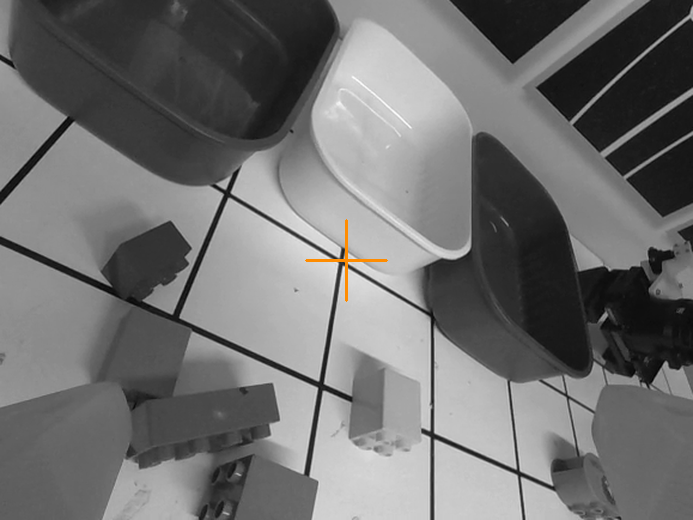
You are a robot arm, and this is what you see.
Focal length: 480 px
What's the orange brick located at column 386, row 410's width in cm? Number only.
4.4
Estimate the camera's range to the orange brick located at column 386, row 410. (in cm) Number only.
28.0
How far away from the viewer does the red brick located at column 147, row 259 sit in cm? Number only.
22.9
